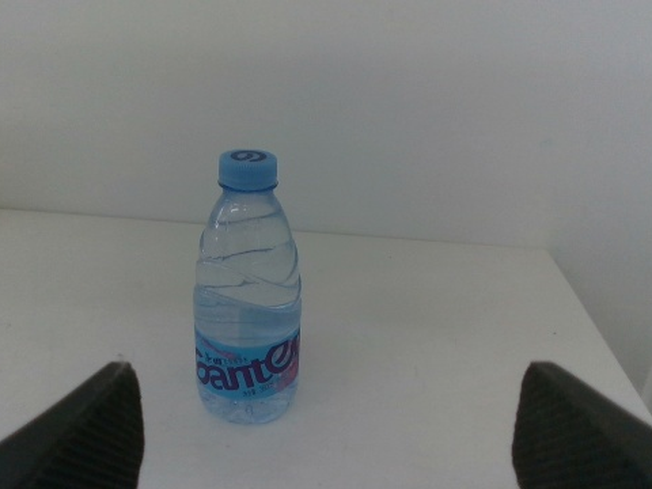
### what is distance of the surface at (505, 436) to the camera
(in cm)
38.9

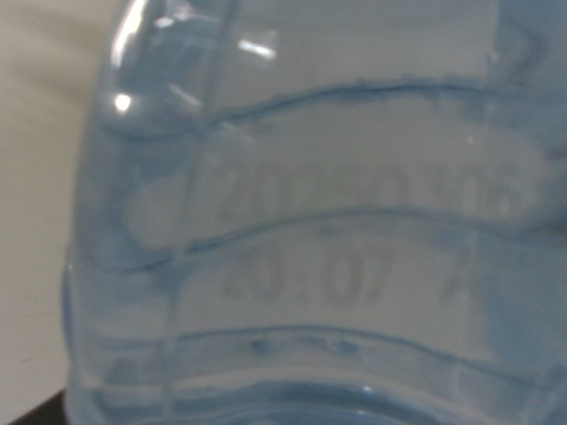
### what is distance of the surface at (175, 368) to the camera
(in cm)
19.2

